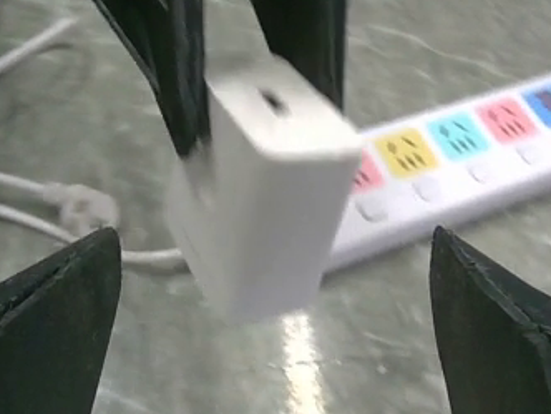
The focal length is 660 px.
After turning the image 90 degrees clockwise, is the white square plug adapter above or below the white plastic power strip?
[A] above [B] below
[A] above
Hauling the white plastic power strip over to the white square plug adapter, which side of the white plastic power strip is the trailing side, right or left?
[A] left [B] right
[B] right
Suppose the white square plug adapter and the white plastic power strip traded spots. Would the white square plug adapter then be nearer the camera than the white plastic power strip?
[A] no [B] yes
[A] no
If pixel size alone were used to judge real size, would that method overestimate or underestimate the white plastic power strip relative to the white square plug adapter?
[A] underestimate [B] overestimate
[A] underestimate
